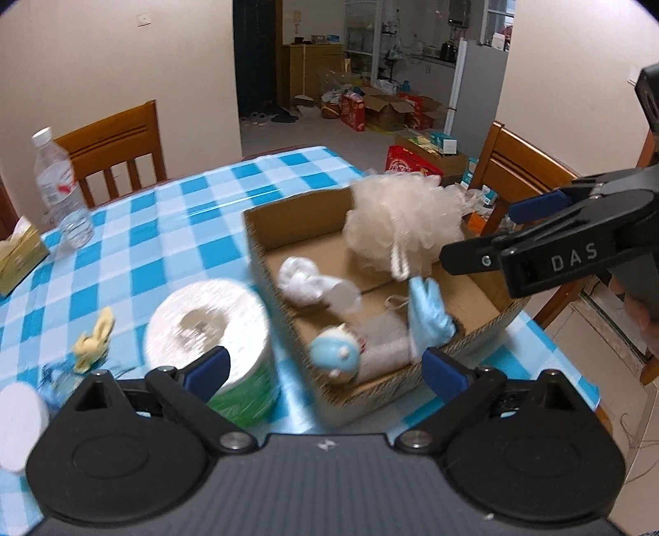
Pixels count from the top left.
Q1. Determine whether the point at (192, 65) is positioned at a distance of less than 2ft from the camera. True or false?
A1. false

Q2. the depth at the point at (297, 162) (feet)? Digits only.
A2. 2.0

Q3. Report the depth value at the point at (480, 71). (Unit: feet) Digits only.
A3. 5.0

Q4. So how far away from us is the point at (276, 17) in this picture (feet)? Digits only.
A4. 8.8

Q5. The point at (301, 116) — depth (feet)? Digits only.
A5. 10.6

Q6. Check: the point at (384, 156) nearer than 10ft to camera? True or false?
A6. true

